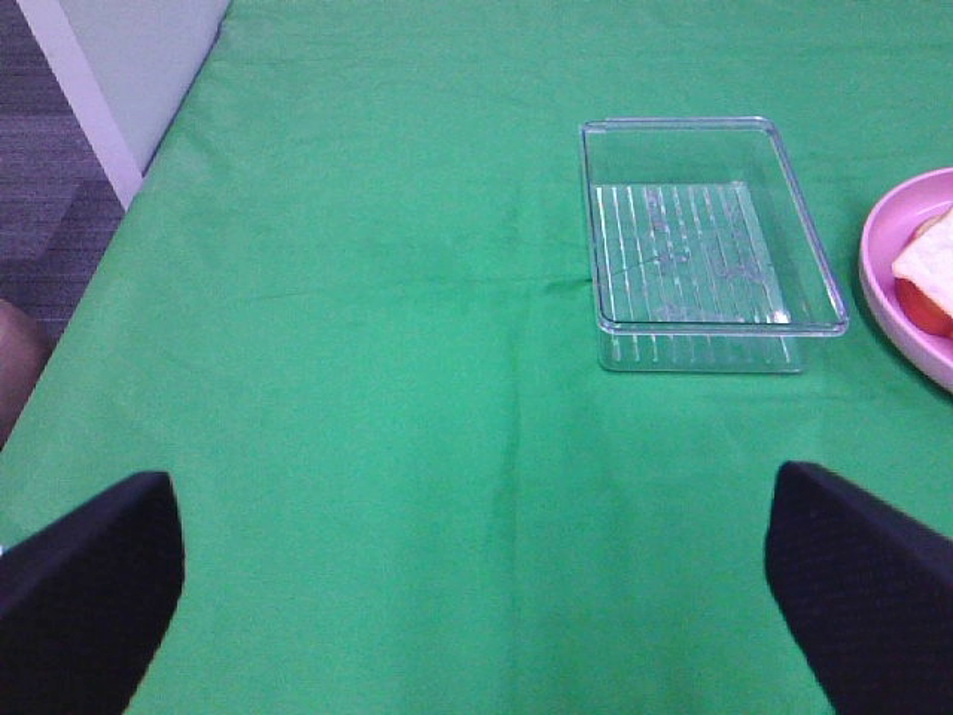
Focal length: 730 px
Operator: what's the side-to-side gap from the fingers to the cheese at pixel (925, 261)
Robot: 28.4 cm right.
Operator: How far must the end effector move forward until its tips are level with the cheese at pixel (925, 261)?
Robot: 33.7 cm in the pointing direction.
